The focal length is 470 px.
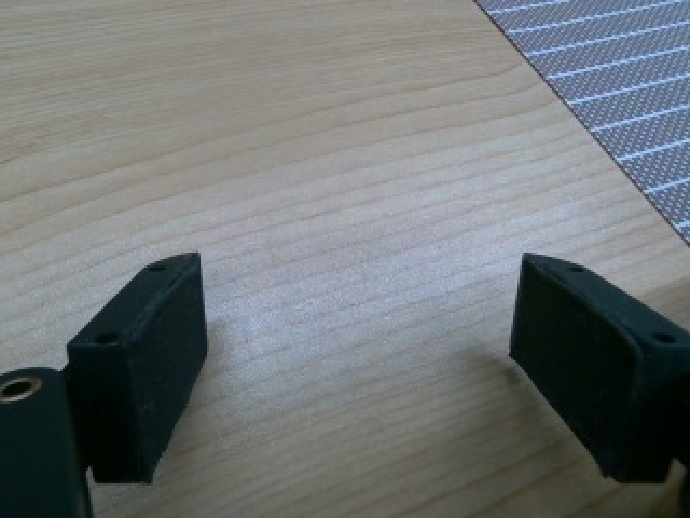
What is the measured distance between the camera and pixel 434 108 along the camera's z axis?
15.1 cm

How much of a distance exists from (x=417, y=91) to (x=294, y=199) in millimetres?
60

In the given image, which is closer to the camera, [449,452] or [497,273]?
[449,452]

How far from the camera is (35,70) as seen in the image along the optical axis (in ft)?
0.47

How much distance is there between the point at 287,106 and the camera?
5.73 inches

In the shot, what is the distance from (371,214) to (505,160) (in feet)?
0.15

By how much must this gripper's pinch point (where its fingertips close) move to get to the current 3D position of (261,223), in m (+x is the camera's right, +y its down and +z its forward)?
(-0.024, -0.017, 0.009)

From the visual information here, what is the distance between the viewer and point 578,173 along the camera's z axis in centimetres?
14.3

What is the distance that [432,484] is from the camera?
0.10m

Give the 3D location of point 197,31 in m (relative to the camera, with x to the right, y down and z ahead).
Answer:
(-0.052, -0.080, 0.160)

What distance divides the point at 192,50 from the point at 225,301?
9.4 centimetres

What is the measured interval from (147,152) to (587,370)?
0.12 metres

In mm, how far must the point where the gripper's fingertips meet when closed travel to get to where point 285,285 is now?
17

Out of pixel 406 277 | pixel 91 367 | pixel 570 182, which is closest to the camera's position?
pixel 91 367

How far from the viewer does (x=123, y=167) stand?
0.13 metres

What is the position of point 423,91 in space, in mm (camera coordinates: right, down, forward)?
(25, -55, 155)

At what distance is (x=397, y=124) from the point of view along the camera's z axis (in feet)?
0.48

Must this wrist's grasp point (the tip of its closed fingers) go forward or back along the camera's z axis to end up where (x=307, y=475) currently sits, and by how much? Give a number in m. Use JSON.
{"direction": "back", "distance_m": 0.020}

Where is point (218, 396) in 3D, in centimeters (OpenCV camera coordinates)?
(-2.7, 3.0, 10.0)

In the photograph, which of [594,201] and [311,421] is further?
[594,201]

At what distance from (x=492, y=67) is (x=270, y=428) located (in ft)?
0.45

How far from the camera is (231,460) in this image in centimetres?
9.3

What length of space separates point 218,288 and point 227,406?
0.094 ft

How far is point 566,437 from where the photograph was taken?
0.338 ft

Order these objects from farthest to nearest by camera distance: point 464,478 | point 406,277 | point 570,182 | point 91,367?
point 570,182, point 406,277, point 464,478, point 91,367

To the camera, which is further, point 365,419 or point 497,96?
point 497,96

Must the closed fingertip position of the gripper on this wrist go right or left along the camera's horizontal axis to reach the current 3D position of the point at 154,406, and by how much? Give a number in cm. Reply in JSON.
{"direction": "left", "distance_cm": 3.1}
